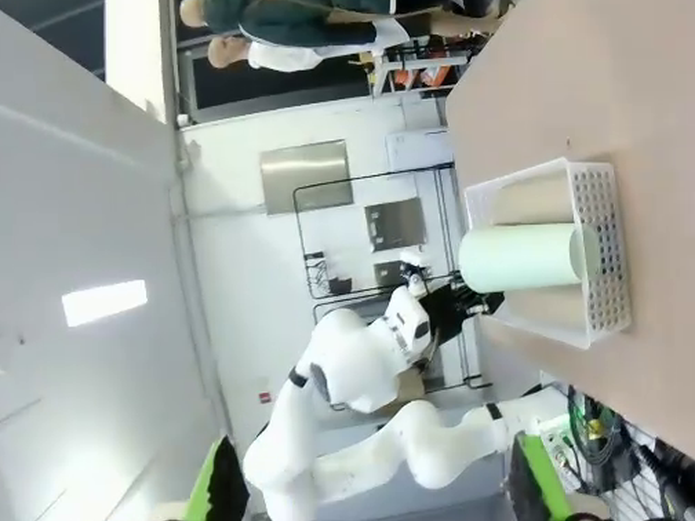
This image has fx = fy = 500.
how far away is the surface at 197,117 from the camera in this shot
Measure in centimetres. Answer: Roughly 424.1cm from the viewpoint.
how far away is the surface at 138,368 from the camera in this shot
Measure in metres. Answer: Looks like 2.920m.
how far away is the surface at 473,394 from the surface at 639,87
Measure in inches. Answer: Close to 156.7in.
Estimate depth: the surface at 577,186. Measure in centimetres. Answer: The depth is 49.5cm.
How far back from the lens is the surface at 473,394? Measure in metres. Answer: I'd estimate 4.095m.
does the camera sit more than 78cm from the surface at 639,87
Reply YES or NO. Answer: NO
